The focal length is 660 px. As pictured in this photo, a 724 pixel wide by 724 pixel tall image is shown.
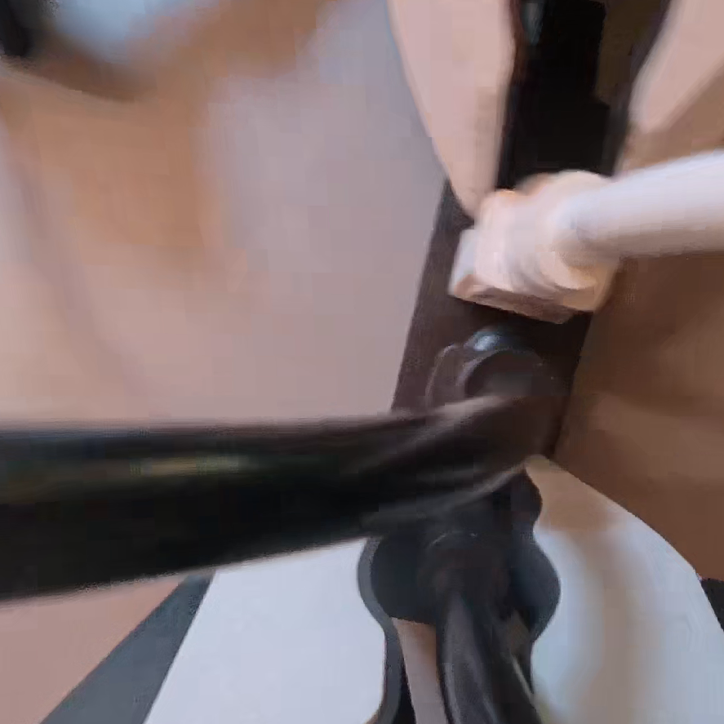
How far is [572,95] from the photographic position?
0.450 feet

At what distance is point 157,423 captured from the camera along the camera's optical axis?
6.82 inches

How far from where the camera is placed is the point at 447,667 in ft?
0.21

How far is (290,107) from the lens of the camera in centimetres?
17.7

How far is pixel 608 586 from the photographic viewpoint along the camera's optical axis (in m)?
0.08

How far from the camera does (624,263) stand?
0.552 ft

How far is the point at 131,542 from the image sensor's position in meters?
0.04

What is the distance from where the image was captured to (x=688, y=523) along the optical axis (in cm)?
16.1

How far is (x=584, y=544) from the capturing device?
0.304ft

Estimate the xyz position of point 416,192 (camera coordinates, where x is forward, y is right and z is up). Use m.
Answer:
(0.173, 0.016, 0.039)
